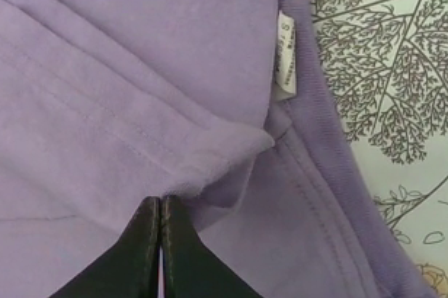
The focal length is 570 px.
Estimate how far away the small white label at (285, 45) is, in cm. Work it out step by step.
Actual span ≈ 2.9 cm
Opposite edges: (285, 15), (285, 98)
Span in pixels = 98 − 15 = 83 px
Depth = focal length × actual span ÷ span in pixels = 570 × 2.9 ÷ 83 = 19.9 cm
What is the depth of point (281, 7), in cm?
20.3
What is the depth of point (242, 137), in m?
0.199
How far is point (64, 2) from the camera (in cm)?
23.3
